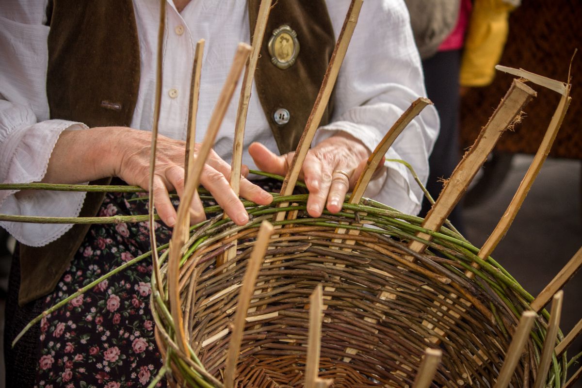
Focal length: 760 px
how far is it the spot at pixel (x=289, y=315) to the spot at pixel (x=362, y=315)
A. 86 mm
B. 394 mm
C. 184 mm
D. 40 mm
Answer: A. 86 mm
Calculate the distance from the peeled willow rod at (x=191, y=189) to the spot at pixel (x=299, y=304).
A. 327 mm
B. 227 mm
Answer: A. 327 mm
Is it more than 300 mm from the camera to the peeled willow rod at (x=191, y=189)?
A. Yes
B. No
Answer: A. Yes
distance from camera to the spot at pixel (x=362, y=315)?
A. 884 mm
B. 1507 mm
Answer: A. 884 mm
